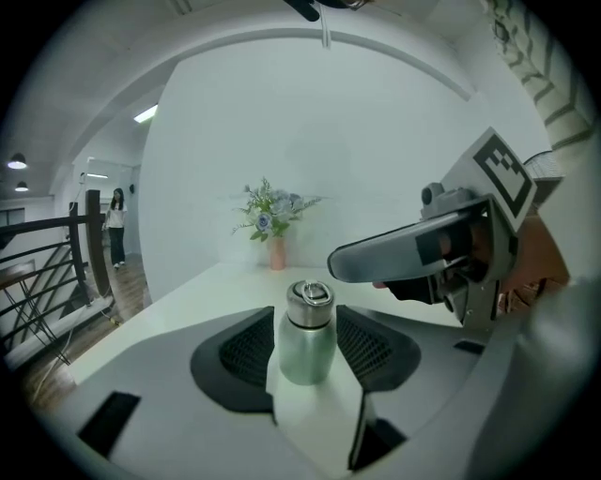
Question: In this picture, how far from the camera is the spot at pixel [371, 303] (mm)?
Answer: 348 mm.

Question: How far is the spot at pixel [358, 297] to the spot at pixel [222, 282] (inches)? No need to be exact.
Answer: 17 in.

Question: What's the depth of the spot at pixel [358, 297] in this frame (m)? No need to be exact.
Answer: 0.38 m.

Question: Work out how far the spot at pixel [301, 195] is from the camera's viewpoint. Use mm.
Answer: 536 mm.

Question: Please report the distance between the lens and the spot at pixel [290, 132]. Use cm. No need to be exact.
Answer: 49 cm.

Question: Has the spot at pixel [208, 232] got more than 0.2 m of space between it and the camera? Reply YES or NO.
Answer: YES.

